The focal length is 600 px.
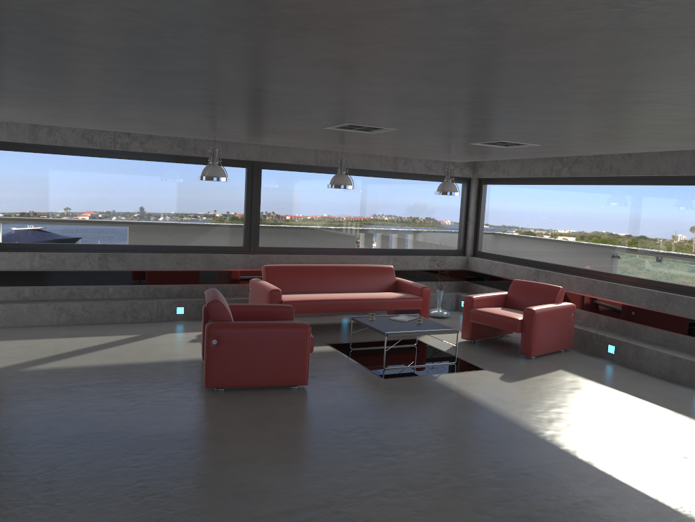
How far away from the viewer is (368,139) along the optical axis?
23.0 ft

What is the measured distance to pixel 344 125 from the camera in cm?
580

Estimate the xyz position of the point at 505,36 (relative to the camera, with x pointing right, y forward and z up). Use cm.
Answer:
(64, 246, 92)

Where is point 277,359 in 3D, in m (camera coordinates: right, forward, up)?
(-0.70, 5.99, -0.98)

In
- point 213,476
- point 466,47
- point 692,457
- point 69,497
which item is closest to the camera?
point 466,47

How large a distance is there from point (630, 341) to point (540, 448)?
3613mm

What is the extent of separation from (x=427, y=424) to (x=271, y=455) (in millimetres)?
1504

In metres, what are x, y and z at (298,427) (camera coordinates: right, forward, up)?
(-0.42, 5.10, -1.41)

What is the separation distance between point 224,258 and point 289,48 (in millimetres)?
6932

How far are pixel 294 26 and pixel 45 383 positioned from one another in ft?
16.0

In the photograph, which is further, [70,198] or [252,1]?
[70,198]

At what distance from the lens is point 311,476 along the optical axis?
4.22 meters

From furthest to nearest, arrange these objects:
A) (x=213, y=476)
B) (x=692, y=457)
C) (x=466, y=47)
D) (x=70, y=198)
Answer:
(x=70, y=198) → (x=692, y=457) → (x=213, y=476) → (x=466, y=47)

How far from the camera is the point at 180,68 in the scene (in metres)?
3.48

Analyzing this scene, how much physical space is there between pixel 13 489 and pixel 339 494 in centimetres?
208

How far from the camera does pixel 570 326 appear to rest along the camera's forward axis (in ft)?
27.2

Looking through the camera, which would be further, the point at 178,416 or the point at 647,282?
the point at 647,282

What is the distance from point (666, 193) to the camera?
25.9 ft

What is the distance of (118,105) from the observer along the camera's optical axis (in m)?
5.18

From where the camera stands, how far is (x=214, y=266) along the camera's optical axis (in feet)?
31.1

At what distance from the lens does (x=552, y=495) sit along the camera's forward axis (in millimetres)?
4140

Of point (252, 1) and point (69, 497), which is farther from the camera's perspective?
point (69, 497)

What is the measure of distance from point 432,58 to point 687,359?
229 inches
